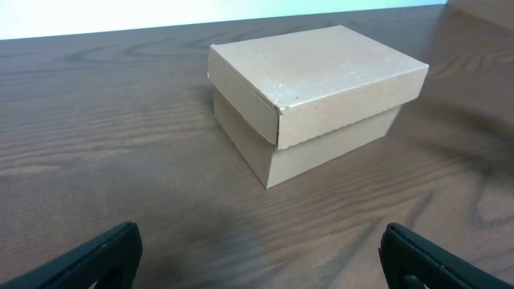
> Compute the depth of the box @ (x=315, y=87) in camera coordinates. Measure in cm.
About 22.5 cm from the camera.
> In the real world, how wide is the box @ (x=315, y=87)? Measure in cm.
15.9 cm wide.
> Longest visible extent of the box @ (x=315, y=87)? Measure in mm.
It comes to about 238 mm.
